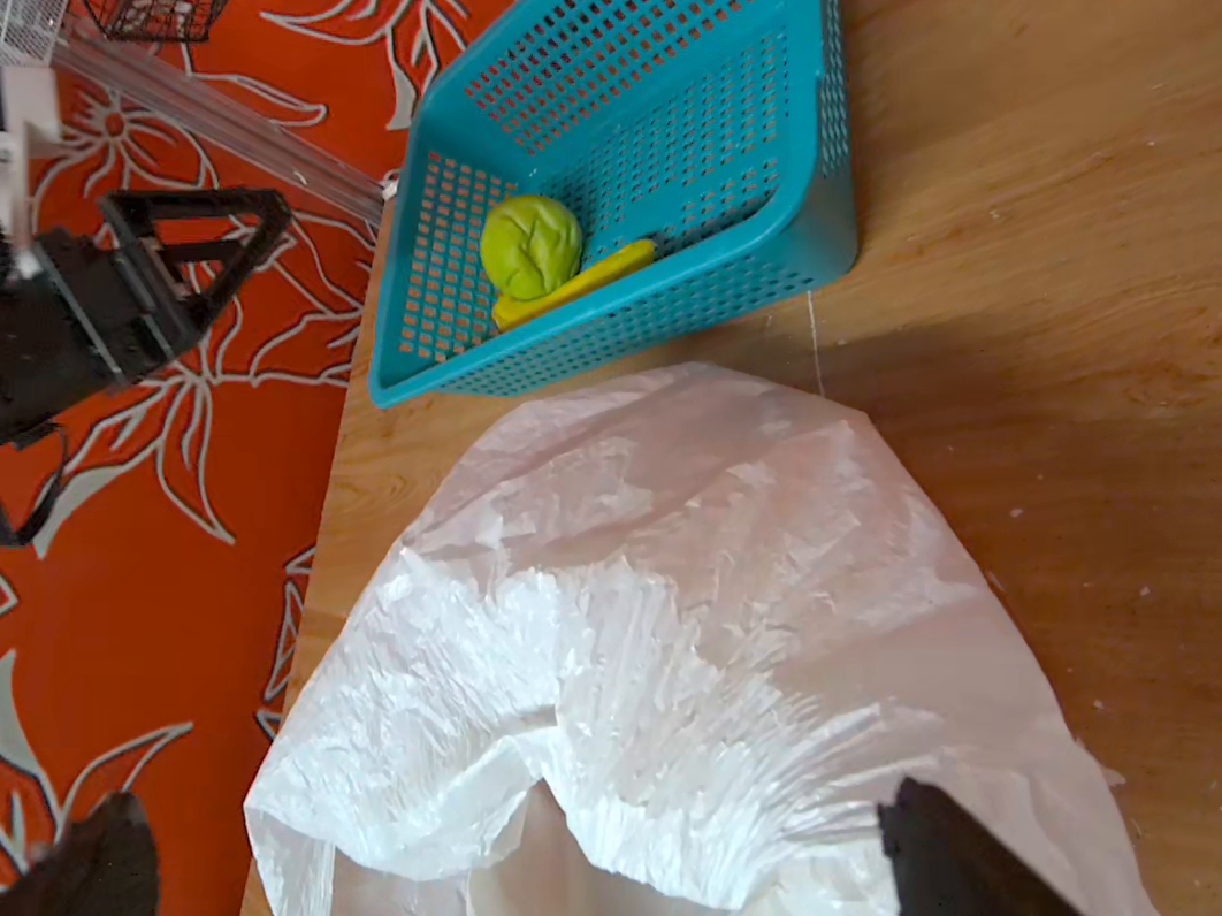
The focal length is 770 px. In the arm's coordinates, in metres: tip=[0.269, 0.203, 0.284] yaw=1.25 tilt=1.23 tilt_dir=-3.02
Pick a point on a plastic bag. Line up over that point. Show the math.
Plastic bag: at (641, 578)
Where the gripper would land: (1190, 857)
Gap right in the image ~ -0.086 m
Gap up in the image ~ 0.077 m
Image right, in the arm's axes = (cos(yaw), sin(yaw)) = (cos(1.25), sin(1.25)) = (0.315, 0.949)
Image up, in the arm's axes = (-sin(yaw), cos(yaw)) = (-0.949, 0.315)
Move = gap right * image right + gap up * image up = -0.086 * (0.315, 0.949) + 0.077 * (-0.949, 0.315) = (-0.100, -0.057) m
New position = tip + move = (0.269, 0.203) + (-0.100, -0.057) = (0.169, 0.146) m
Length of the move = sqrt((-0.100)**2 + (-0.057)**2) = 0.115 m
Lined up to begin with (within 0.02 m)? 0.115 >= 0.02, so no
